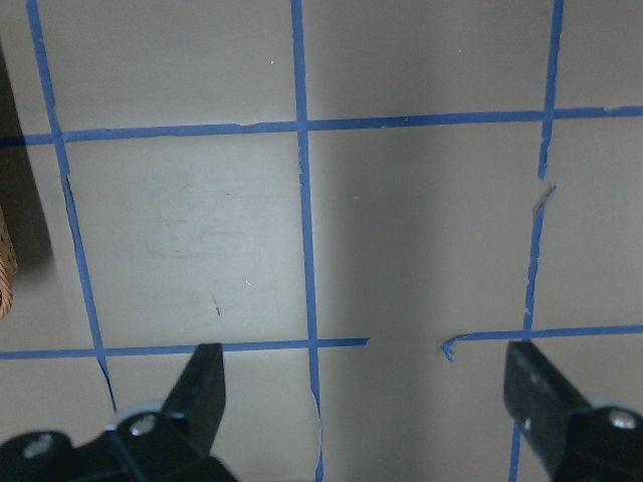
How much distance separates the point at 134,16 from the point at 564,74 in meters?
0.41

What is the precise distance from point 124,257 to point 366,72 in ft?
1.01

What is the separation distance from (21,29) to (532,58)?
47.7 centimetres

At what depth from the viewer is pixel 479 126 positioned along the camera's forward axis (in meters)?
0.45

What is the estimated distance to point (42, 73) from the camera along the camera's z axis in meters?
0.44

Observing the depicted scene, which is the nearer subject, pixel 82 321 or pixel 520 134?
pixel 520 134

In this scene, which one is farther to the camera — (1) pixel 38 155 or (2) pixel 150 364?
(2) pixel 150 364

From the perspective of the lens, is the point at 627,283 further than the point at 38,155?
Yes

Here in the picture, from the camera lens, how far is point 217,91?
44.4 centimetres

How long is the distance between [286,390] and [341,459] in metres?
0.11

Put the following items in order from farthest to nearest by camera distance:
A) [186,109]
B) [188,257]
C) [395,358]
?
[395,358], [188,257], [186,109]

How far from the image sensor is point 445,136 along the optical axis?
1.496 ft

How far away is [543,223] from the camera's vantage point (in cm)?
47.9

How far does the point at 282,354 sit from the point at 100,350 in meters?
0.20

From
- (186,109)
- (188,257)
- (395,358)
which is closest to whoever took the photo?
(186,109)

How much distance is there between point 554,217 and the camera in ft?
1.56

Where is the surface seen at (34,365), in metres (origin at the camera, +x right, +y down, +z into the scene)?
(-0.325, 0.137, 0.522)

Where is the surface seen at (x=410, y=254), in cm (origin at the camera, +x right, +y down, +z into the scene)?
(9.0, 1.2, 48.7)

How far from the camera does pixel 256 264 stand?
19.31 inches

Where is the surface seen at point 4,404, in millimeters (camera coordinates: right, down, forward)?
(-370, 187, 537)

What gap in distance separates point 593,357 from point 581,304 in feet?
0.23

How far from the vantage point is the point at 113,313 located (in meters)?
0.51

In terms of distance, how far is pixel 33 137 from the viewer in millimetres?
454
